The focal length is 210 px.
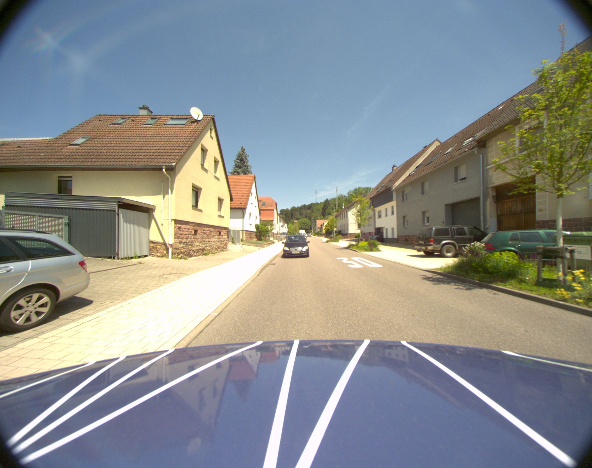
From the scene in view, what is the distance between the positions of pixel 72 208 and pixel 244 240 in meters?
16.3

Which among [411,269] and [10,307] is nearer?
[10,307]

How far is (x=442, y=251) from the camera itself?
11294 millimetres

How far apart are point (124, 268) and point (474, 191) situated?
19749mm

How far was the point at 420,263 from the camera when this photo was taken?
34.8 ft

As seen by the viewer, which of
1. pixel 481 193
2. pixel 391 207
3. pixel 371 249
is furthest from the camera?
pixel 391 207

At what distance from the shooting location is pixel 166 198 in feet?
33.2

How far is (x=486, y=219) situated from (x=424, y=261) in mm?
5776

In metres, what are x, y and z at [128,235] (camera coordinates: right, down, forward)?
(-7.19, -0.02, 8.87)

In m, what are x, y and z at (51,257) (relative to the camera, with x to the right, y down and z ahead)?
(-3.99, 0.34, 3.37)

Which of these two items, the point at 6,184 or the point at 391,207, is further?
the point at 391,207

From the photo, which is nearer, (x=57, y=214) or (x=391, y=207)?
(x=57, y=214)

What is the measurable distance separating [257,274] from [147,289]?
381cm

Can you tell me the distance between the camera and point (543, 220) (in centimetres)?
1012

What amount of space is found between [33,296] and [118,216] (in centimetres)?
651

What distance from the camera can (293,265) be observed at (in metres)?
11.3

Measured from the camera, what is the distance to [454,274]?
6894 millimetres

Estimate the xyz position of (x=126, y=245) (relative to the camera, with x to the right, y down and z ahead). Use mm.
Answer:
(-7196, 374, 8783)

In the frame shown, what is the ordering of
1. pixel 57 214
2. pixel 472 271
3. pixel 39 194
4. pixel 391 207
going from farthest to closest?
1. pixel 391 207
2. pixel 39 194
3. pixel 57 214
4. pixel 472 271

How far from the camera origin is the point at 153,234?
400 inches

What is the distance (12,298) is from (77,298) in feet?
3.16

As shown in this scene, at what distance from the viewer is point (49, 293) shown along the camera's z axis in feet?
10.7

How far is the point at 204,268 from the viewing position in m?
8.93
